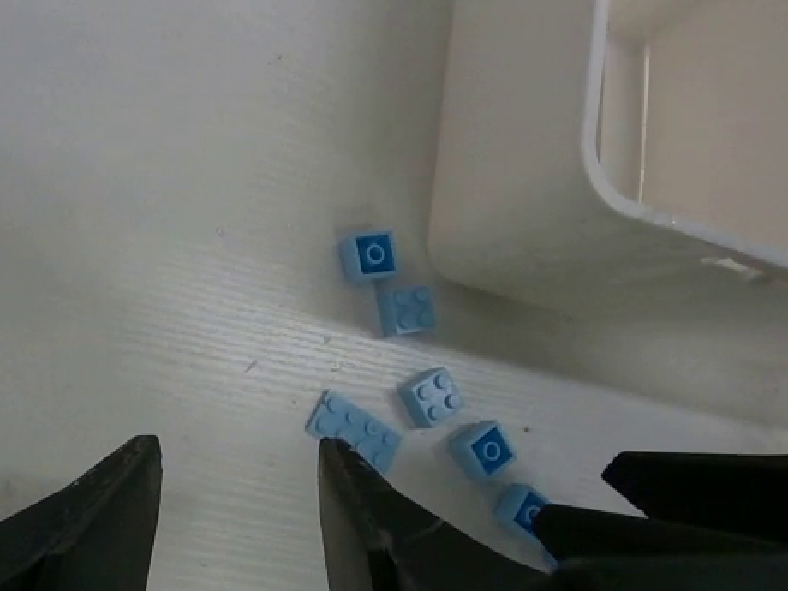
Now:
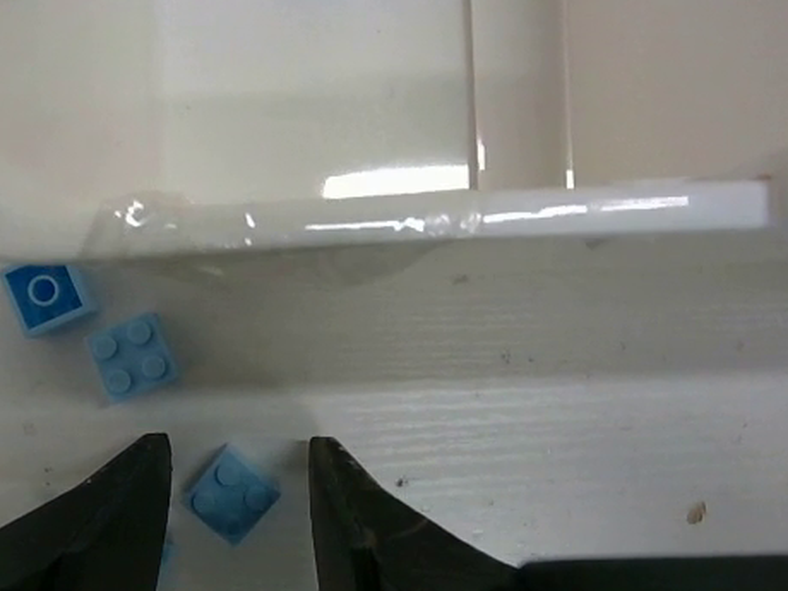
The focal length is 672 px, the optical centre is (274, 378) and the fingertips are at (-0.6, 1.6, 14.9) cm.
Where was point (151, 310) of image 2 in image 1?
[429, 286]
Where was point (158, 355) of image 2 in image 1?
[429, 313]
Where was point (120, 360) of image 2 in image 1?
[409, 309]
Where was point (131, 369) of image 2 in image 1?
[414, 316]
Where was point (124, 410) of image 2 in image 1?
[390, 344]
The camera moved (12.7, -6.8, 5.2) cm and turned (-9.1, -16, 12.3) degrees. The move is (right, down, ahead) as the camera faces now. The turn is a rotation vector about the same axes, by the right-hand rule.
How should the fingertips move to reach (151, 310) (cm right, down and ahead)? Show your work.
Same point in image 1: (429, 286)
Lens distortion: small
With the camera's turn undone = (429, 286) rotated by (9.1, 16, -12.3) degrees = (616, 99)
Shift in x = 616 − 151 = 465 px
Pixels from centre = 616 − 274 = 342 px
Depth = (focal length × move right − pixels from centre × move ahead) / shift = (672 × 12.7 − 342 × 5.2) / 465 = (8534.4 − 1778.4) / 465 = 6756 / 465 = 14.5 cm
Right of the camera = (x − centre x) × depth / focal length = (151 − 274) × 14.5 / 672 = -2.7 cm
Down from the camera = (y − centre y) × depth / focal length = (310 − 378) × 14.5 / 672 = -1.5 cm
From the fingertips = (right, down, depth) − fingertips = (-2.7, -1.5, 14.5) − (-0.6, 1.6, 14.9) = (-2.1, -3.1, -0.4) cm
If I closed now, would that point be between the fingertips? no
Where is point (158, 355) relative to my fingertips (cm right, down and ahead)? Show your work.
Same point in image 1: (429, 313)
Lens distortion: small
With the camera's turn undone = (429, 313) rotated by (9.1, 16, -12.3) degrees = (621, 130)
Shift in x = 621 − 158 = 463 px
Pixels from centre = 621 − 274 = 347 px
Depth = (focal length × move right − pixels from centre × move ahead) / shift = (672 × 12.7 − 347 × 5.2) / 463 = (8534.4 − 1804.4) / 463 = 6730 / 463 = 14.5 cm
Right of the camera = (x − centre x) × depth / focal length = (158 − 274) × 14.5 / 672 = -2.5 cm
Down from the camera = (y − centre y) × depth / focal length = (355 − 378) × 14.5 / 672 = -0.5 cm
From the fingertips = (right, down, depth) − fingertips = (-2.5, -0.5, 14.5) − (-0.6, 1.6, 14.9) = (-1.9, -2.1, -0.4) cm
If I closed now, would that point be between the fingertips? maybe
